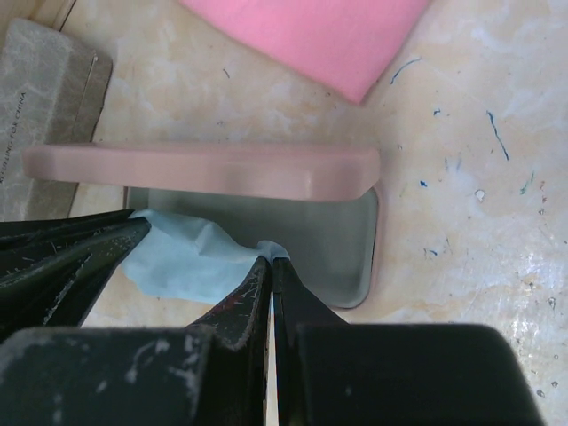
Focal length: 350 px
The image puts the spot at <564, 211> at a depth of 0.152 m.
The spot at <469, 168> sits 0.165 m from the camera.
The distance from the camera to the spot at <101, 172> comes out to 0.140 m.
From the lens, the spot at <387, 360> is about 0.032 m away.
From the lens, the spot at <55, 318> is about 0.163 m away.
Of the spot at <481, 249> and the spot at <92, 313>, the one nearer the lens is the spot at <481, 249>.
